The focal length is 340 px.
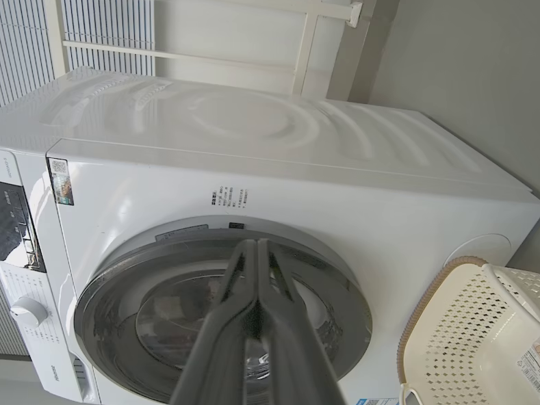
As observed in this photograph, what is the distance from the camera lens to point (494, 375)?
592 mm

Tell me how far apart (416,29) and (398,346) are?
2.804 ft

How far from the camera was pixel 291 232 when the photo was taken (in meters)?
0.481

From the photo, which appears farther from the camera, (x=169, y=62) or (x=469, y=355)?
(x=169, y=62)

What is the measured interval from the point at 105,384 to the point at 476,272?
29.12 inches

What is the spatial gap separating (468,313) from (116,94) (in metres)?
0.764

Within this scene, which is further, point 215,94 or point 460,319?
point 215,94

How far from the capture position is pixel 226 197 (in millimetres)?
455

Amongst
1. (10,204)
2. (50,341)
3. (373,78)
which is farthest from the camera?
(373,78)

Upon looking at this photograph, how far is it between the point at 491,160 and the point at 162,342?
730 mm

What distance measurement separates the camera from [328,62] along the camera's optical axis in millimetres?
1426

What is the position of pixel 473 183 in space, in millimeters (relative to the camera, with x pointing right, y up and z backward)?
(311, 28, -534)

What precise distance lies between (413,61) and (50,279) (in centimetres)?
103.0

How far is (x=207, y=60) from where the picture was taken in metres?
1.398

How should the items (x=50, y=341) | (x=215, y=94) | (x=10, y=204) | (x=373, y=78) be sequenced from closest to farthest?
(x=10, y=204) < (x=50, y=341) < (x=215, y=94) < (x=373, y=78)

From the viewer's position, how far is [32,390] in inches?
73.19

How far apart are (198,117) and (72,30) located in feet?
3.585

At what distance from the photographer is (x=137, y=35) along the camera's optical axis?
1.340 m

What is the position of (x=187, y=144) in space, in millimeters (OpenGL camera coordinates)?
(-123, 87, -496)

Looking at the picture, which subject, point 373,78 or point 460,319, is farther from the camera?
point 373,78

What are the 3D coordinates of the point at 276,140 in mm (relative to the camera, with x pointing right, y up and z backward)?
(10, 102, -565)

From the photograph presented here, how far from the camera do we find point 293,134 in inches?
23.98

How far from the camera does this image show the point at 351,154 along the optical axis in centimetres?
56.0
